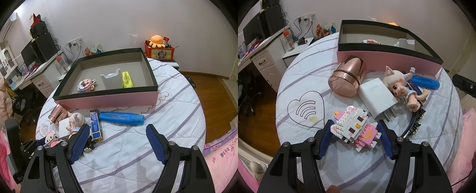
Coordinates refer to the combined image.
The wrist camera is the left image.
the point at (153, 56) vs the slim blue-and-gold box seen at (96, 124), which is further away It's the point at (153, 56).
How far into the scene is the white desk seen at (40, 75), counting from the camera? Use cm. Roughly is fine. It's about 75 centimetres away.
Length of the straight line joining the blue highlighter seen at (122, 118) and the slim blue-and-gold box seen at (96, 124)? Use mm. roughly 60 millimetres
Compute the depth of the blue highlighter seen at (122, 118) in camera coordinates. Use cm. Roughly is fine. Looks like 20 centimetres.
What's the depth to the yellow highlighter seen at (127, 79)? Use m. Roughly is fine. Roughly 0.26 metres from the viewpoint.
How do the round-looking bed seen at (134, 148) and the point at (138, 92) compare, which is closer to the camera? Should be the round-looking bed seen at (134, 148).
